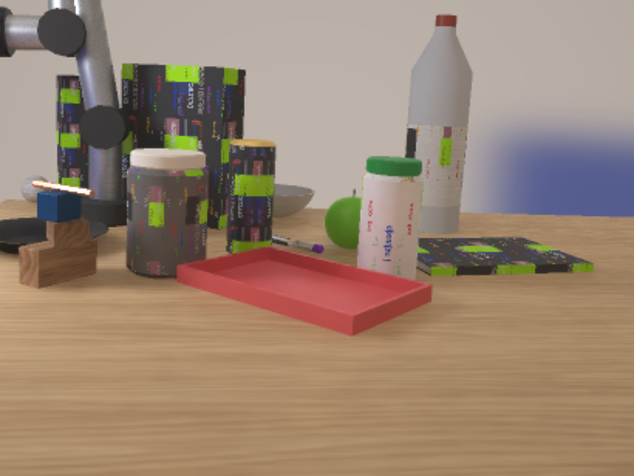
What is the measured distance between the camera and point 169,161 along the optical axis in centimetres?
64.5

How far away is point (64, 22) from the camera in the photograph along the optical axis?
0.833 meters

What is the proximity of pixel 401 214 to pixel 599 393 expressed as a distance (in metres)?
0.265

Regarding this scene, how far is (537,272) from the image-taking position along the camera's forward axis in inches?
30.86

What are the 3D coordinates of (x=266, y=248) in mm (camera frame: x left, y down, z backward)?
(57, 11, -758)

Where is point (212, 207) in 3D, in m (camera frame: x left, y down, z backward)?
(0.143, -0.041, -0.922)

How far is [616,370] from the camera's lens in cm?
50.7

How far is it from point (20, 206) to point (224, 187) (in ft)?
1.091

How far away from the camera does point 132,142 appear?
95.1 cm

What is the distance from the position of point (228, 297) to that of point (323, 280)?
0.367 feet

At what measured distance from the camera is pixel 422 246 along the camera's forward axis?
0.843 m

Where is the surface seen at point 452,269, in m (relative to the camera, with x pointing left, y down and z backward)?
(-0.149, 0.035, -0.750)

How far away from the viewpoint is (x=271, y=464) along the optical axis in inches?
13.84

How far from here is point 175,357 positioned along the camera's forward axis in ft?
1.574

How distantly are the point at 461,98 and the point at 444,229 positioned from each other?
0.621ft

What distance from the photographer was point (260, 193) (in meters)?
0.753

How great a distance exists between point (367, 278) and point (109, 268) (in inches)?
10.53
